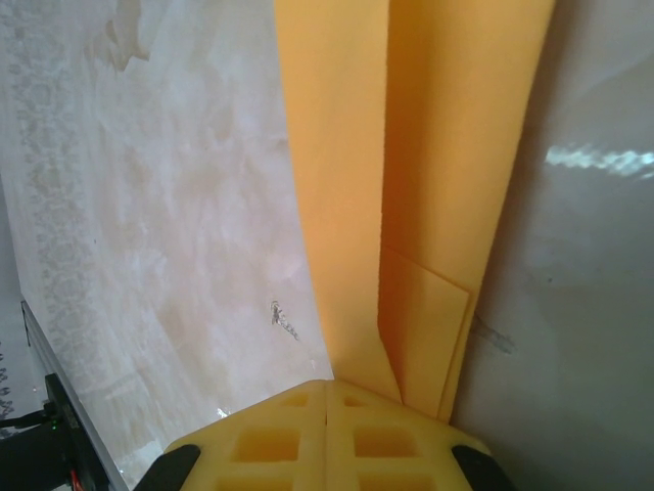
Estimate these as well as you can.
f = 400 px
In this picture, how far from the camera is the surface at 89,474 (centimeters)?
33.6cm.
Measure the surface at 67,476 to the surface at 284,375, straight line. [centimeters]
39.7cm.
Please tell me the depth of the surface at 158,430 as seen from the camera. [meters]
0.203m.
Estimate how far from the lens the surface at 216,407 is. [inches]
5.8in.
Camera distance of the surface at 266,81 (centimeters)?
9.5cm.
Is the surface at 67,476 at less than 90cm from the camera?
Yes.
